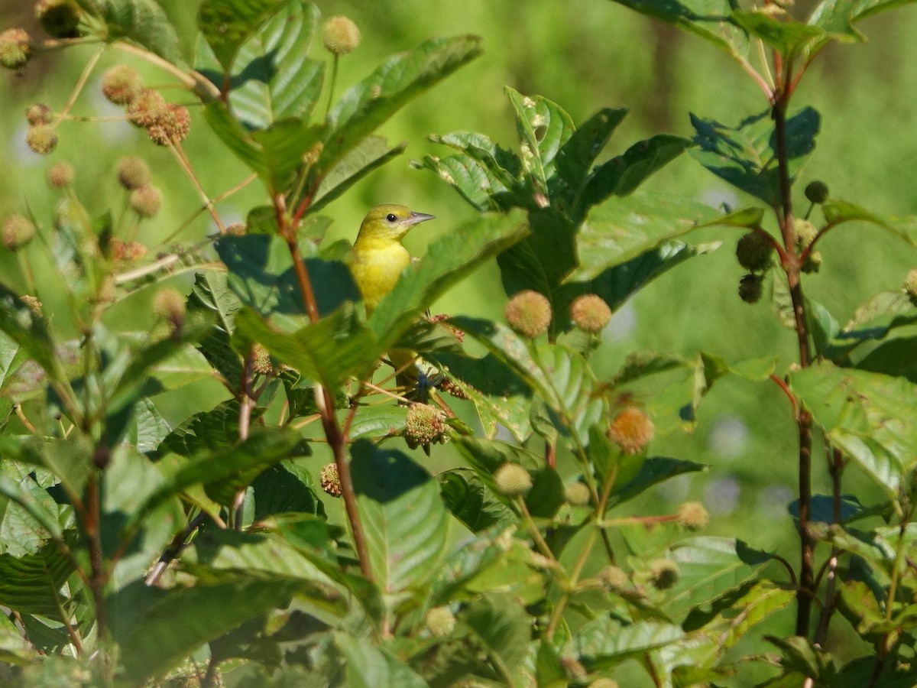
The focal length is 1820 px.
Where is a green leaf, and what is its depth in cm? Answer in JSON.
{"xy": [225, 468], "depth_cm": 88.6}
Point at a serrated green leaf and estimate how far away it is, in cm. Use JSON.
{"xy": [393, 91], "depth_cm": 91.4}
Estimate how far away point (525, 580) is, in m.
0.92
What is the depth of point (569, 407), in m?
0.96
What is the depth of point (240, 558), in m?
0.91
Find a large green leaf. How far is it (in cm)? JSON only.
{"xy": [443, 270], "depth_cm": 92.2}
